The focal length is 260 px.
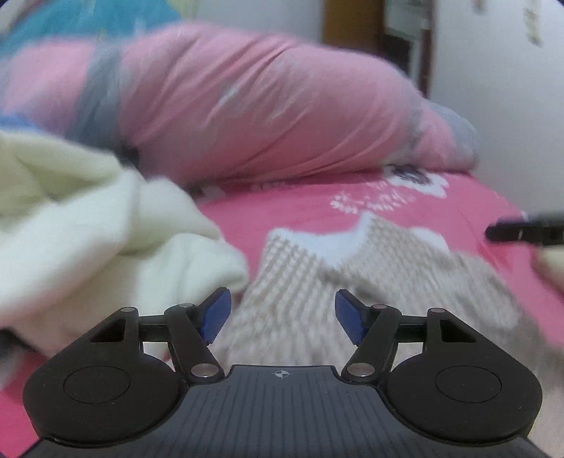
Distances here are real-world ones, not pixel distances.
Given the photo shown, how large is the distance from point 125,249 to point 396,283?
0.27m

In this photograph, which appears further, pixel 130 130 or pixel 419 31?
pixel 419 31

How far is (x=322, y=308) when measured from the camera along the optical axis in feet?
0.78

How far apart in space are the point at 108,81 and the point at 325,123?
34.9cm

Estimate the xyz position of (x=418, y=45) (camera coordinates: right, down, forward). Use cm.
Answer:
(111.6, -153.0, 156.4)

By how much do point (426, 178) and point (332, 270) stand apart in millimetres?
502

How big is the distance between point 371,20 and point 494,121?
1439 mm

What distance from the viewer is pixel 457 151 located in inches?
25.86

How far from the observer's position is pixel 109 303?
172 mm

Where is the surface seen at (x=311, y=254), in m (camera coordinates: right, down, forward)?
(0.030, 0.025, 0.282)

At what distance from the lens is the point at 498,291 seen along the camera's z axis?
0.23 metres

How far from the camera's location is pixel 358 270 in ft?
0.86

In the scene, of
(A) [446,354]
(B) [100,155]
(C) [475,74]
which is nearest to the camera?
(A) [446,354]

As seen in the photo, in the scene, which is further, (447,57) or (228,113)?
(447,57)

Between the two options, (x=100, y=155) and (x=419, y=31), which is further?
(x=419, y=31)

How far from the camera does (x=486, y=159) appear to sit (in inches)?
46.61

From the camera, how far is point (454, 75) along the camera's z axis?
1.24 m

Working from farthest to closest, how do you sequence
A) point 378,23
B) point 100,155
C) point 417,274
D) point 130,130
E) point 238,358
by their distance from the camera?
1. point 378,23
2. point 130,130
3. point 417,274
4. point 100,155
5. point 238,358

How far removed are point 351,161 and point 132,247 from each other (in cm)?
42.4

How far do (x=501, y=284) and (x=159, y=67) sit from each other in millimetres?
529

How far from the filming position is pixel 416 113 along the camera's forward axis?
1.773ft

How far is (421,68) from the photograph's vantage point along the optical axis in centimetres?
155.5

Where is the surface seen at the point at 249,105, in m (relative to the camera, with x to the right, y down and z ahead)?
(-0.049, -0.181, 0.349)
